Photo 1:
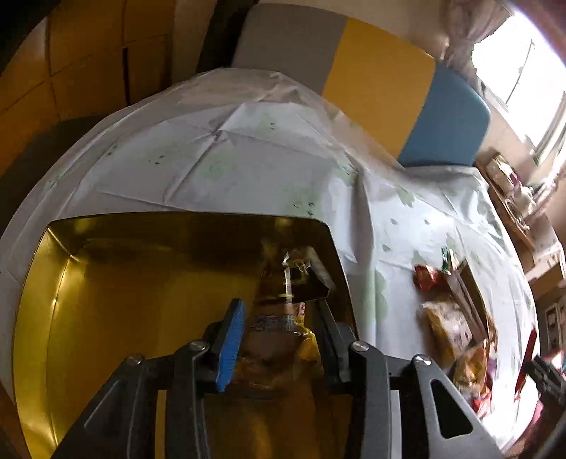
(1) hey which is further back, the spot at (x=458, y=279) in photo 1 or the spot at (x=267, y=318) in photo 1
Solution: The spot at (x=458, y=279) in photo 1
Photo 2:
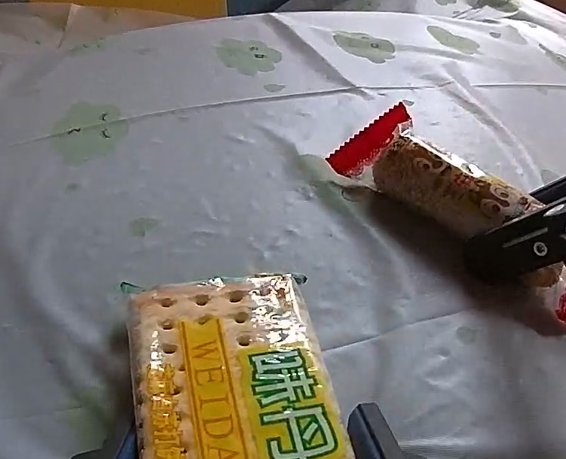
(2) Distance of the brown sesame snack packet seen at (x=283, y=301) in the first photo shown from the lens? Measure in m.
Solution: 0.147 m
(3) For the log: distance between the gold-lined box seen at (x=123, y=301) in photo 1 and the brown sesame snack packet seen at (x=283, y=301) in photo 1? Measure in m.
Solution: 0.140 m
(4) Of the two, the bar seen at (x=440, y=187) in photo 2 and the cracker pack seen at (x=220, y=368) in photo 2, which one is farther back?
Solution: The bar
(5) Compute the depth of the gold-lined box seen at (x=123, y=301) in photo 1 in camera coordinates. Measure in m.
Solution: 0.153 m
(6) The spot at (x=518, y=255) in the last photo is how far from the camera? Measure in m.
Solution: 0.146 m
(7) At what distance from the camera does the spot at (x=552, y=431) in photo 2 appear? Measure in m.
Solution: 0.118 m
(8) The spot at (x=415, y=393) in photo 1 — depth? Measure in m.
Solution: 0.049 m
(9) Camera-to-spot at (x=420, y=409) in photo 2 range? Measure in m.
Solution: 0.125 m
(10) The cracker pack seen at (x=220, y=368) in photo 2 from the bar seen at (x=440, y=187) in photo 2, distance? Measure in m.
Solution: 0.115 m
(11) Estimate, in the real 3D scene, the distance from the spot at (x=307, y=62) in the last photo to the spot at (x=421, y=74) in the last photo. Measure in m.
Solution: 0.081 m
